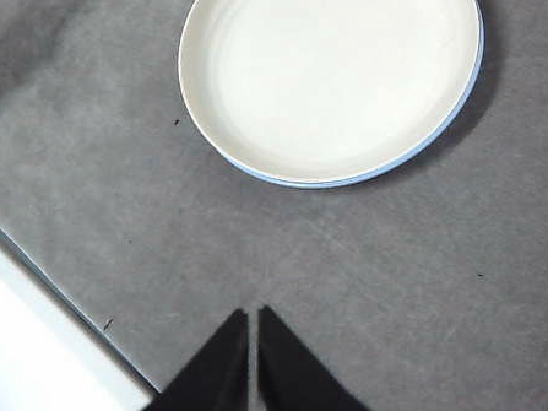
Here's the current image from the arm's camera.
Operator: Given the white plate at [331, 42] and the blue plate at [435, 134], return the one farther from the camera. Answer in a sentence.
Robot: In this photo, of the white plate at [331, 42] and the blue plate at [435, 134], the more distant one is the white plate.
Operator: what depth is the spot at pixel [429, 250] at
Give it in inches. Answer in a sentence.
Robot: The distance between the lens and the spot at pixel [429, 250] is 13.3 inches.
Operator: what depth is the spot at pixel [90, 58] at
Give it in inches. Answer in a sentence.
Robot: Relative to the camera, the spot at pixel [90, 58] sits at a depth of 18.5 inches.
Operator: Need depth of the spot at pixel [438, 149] from the camera. Give it in inches. Answer in a sentence.
Robot: Looking through the camera, the spot at pixel [438, 149] is about 14.0 inches away.
Operator: I'd like the distance from the camera to the spot at pixel [19, 131]. Give it in inches. Answer in a sentence.
Robot: Relative to the camera, the spot at pixel [19, 131] sits at a depth of 18.3 inches.
Operator: Do you think the spot at pixel [216, 118] or the spot at pixel [376, 362] is closer to the camera? Answer in a sentence.
Robot: Measured from the camera, the closer of the spot at pixel [216, 118] and the spot at pixel [376, 362] is the spot at pixel [376, 362].
